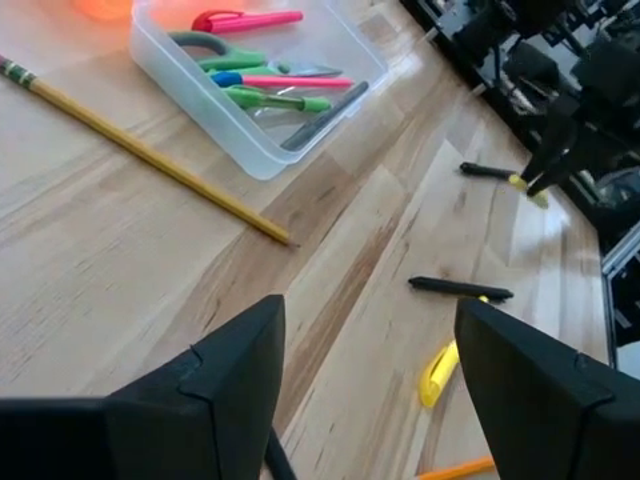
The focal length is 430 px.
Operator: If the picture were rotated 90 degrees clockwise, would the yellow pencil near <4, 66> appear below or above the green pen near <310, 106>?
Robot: above
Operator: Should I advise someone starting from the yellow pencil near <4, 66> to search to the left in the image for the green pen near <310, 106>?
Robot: no
